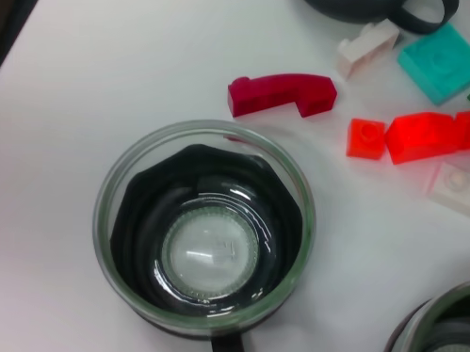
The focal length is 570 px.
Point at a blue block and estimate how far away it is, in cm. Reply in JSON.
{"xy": [441, 62], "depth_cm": 27.1}
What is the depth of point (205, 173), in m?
0.237
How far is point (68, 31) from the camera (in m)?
0.274
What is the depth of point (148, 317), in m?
0.193
